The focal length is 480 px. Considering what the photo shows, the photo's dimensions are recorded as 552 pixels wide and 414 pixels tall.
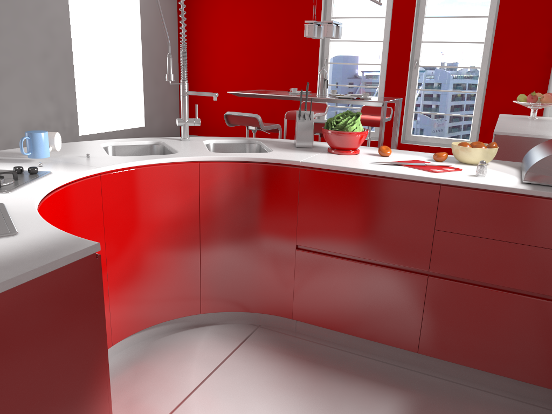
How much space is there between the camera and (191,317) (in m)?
2.40

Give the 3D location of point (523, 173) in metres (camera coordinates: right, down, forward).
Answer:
(0.99, -0.13, 1.92)

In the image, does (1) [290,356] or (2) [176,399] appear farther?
(1) [290,356]

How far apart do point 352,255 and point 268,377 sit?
2.10ft

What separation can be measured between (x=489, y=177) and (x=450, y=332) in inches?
26.2

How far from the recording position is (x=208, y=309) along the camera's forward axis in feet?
7.76

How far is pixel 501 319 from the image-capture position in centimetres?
191

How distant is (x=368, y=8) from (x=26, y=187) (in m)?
6.11

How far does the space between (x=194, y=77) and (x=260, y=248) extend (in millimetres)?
6251

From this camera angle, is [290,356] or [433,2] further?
[433,2]

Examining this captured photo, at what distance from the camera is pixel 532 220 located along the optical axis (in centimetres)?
177

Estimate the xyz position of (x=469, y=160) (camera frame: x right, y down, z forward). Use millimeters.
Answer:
(874, -208, 2156)

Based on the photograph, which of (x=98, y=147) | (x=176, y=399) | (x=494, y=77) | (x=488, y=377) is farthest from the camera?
(x=494, y=77)

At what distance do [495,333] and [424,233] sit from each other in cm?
49

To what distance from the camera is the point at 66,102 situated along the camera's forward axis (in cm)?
610

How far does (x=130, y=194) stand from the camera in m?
2.00

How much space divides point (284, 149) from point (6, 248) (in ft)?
5.12

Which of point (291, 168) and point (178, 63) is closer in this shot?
point (291, 168)

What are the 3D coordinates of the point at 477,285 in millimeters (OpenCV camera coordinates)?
(811, 317, 1921)

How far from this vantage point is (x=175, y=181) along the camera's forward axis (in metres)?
2.12

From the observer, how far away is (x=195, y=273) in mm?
2286

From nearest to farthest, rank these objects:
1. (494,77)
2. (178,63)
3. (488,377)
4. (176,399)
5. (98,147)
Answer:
(176,399) → (488,377) → (98,147) → (494,77) → (178,63)

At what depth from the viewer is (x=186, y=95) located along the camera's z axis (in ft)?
8.17
